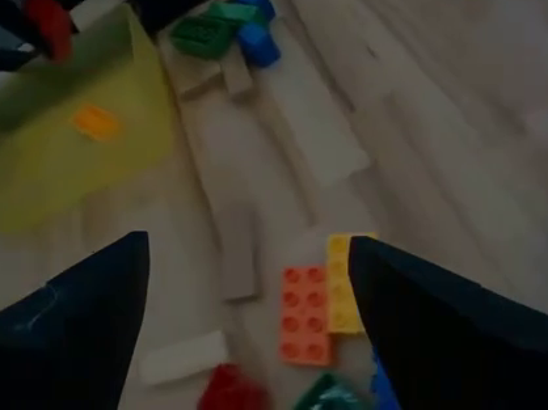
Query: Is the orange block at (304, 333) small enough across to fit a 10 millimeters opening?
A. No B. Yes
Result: A.
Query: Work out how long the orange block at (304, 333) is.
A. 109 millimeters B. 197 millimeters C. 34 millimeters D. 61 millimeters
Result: D.
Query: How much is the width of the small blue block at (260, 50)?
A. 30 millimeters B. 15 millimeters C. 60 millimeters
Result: A.
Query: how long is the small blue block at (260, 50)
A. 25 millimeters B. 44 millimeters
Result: B.
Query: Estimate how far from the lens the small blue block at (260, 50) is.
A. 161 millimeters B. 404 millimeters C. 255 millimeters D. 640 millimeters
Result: B.
